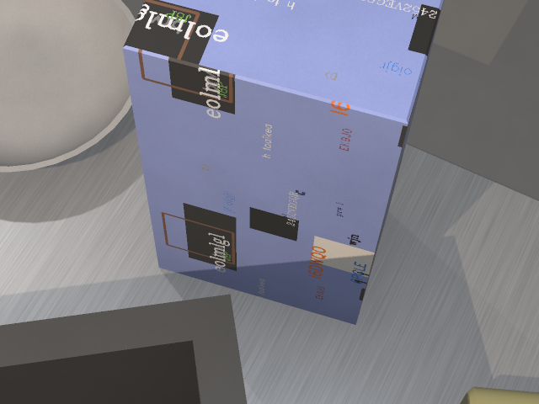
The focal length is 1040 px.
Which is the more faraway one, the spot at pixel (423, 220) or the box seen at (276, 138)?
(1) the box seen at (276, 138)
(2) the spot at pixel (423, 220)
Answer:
2
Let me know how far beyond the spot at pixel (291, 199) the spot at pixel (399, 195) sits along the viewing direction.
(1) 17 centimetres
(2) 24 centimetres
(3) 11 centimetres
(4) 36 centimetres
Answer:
3
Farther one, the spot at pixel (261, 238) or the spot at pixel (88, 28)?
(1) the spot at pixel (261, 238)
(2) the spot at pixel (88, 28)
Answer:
2
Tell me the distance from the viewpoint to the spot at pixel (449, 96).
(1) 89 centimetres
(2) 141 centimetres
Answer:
2
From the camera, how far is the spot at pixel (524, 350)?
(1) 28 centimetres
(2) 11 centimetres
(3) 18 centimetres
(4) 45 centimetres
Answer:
4
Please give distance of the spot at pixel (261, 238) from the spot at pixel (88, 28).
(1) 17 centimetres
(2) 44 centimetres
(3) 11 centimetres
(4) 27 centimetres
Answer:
1
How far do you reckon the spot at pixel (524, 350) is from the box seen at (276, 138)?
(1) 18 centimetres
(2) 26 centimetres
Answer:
1
